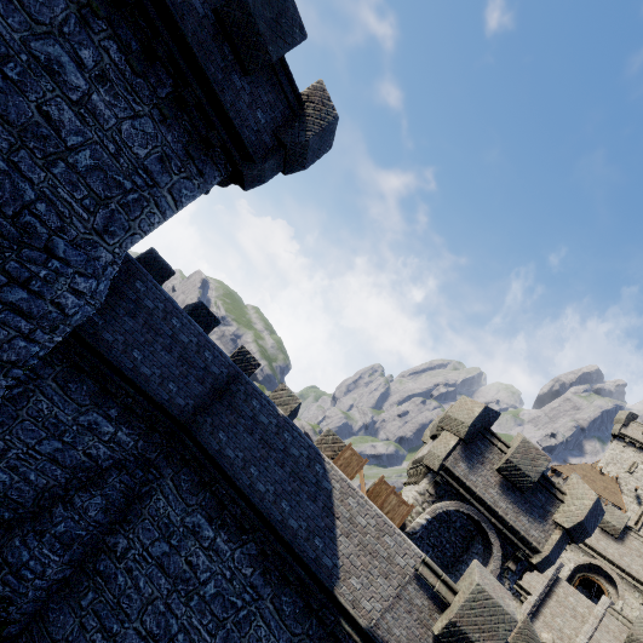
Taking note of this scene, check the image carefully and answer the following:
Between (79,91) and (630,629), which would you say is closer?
(79,91)

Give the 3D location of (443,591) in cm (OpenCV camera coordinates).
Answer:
(353, 776, 1081)

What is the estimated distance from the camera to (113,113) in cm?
878

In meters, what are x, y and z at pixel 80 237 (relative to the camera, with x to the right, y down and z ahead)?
(-5.53, -1.91, 9.20)

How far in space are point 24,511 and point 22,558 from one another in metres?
1.37

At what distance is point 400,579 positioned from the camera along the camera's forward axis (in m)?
11.0

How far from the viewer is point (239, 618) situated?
11.3m

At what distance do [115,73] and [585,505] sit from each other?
20.3 metres

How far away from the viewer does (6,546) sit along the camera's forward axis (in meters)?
11.2

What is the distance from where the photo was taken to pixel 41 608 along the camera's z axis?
11586mm

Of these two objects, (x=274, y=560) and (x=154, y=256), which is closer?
(x=274, y=560)

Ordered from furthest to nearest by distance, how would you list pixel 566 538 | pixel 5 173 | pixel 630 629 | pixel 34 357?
pixel 630 629 → pixel 566 538 → pixel 34 357 → pixel 5 173

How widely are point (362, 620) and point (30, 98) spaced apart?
14.8 meters

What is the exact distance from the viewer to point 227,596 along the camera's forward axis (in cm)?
1159

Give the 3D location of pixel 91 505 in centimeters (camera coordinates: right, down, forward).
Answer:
(-708, 571, 1213)

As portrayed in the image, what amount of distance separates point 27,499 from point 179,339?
254 inches

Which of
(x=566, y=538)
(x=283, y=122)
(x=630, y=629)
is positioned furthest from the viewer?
(x=630, y=629)

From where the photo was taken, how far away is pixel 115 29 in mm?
8344

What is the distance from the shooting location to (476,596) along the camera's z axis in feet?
33.6

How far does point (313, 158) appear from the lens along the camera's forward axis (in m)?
11.6

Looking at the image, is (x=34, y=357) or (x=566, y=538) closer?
(x=34, y=357)

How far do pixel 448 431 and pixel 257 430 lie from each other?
8.77 m

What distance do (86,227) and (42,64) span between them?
3.12m
